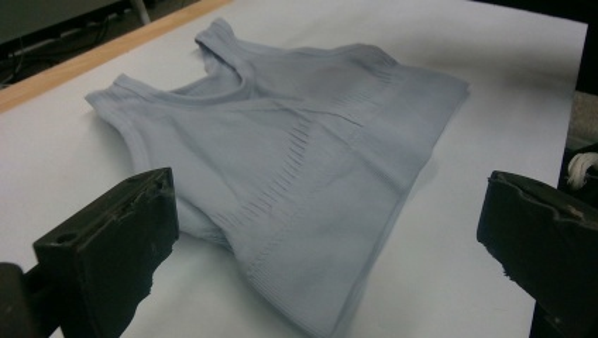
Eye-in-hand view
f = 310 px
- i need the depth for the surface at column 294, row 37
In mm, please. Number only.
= 426
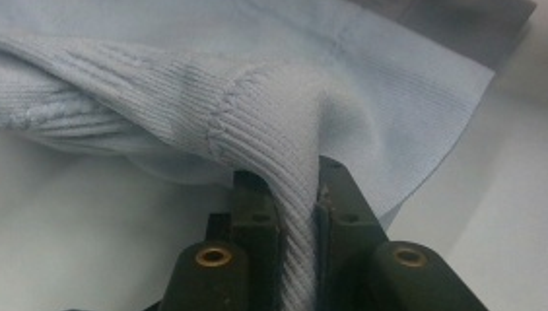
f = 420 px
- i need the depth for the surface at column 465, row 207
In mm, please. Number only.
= 196
